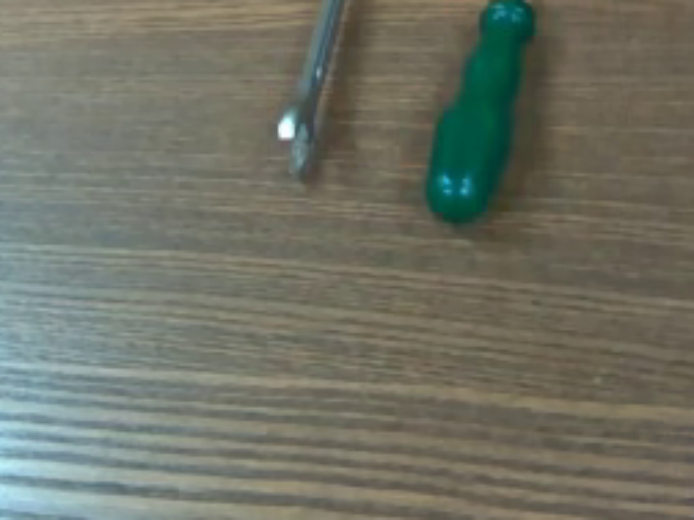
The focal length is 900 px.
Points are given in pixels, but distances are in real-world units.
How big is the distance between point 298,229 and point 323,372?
4.2 centimetres

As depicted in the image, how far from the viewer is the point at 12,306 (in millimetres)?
244

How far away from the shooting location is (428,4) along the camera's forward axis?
0.908ft

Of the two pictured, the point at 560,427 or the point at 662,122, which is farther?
the point at 662,122

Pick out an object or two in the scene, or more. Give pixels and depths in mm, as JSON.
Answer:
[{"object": "green screwdriver", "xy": [488, 97], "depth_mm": 233}, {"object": "metal socket wrench", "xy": [334, 1], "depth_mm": 275}]

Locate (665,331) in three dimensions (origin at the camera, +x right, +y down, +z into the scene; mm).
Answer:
(72, 16, 215)

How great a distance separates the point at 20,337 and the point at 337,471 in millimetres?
95

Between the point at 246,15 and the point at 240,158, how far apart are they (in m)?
0.059

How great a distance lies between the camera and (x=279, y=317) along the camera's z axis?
23.0 centimetres

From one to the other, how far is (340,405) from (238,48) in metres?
0.124

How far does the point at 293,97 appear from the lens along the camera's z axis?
0.267m

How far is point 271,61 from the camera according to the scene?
275 millimetres

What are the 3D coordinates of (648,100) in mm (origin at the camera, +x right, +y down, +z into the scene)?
(81, -44, 247)

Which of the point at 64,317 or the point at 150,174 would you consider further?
the point at 150,174

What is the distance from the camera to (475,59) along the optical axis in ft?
0.802

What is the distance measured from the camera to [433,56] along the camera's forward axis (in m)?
0.266

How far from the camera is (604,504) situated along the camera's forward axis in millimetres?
198

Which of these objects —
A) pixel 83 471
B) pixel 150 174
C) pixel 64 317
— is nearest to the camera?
pixel 83 471
